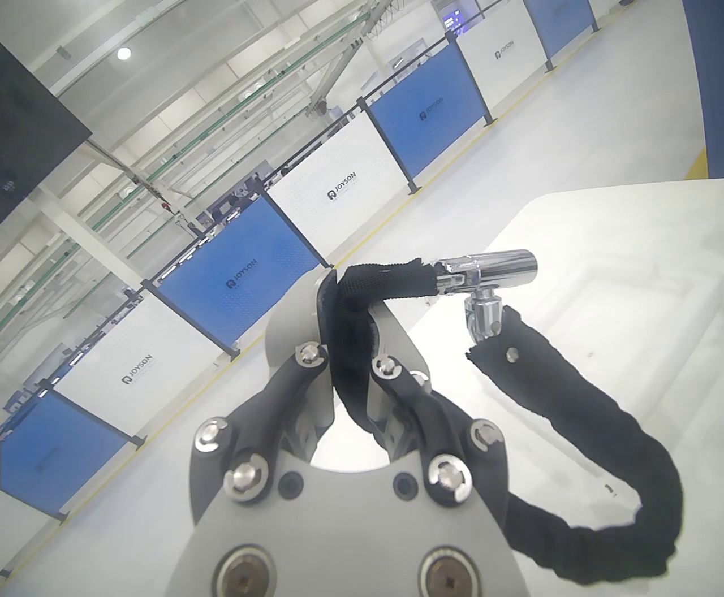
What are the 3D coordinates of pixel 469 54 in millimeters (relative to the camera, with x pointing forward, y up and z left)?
(2998, 2872, -1391)

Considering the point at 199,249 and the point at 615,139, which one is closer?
the point at 615,139

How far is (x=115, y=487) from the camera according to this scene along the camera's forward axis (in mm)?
2588

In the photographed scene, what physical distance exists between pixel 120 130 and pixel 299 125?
3611mm

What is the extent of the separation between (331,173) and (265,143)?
171.00 inches

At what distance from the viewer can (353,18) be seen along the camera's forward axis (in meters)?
5.388

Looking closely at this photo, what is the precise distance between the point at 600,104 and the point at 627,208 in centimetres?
270.8

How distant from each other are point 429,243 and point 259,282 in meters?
1.888

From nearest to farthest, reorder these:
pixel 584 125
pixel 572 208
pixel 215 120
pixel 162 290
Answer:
pixel 572 208, pixel 584 125, pixel 162 290, pixel 215 120

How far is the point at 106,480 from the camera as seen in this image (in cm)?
289.1

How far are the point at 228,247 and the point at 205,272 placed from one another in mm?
356

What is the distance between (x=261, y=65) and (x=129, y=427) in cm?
677.5

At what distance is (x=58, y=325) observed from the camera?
4.409m

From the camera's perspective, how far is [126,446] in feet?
9.692

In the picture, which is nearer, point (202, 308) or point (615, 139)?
point (615, 139)

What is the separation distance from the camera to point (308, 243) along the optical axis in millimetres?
3118

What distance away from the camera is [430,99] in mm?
3027

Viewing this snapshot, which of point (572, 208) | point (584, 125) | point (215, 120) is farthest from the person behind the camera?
point (215, 120)

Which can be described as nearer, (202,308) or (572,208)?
(572,208)

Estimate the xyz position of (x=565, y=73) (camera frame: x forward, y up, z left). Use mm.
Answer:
(3136, 2860, -2720)

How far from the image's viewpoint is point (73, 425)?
8.724ft

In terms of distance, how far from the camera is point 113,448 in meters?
2.888

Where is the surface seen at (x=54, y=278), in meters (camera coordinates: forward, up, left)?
(4.316, 0.338, 5.129)
